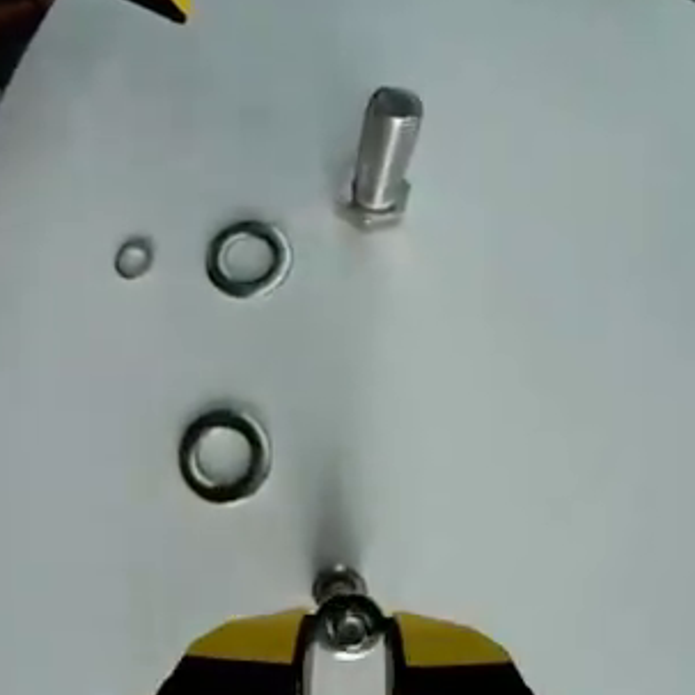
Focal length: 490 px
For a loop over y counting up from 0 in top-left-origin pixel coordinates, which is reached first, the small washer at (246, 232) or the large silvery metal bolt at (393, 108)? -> the large silvery metal bolt
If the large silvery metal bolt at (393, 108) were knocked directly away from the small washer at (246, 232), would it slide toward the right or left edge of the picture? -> right
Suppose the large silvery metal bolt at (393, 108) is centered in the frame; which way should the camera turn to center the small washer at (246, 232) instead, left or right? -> left
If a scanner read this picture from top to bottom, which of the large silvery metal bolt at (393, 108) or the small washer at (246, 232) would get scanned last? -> the small washer
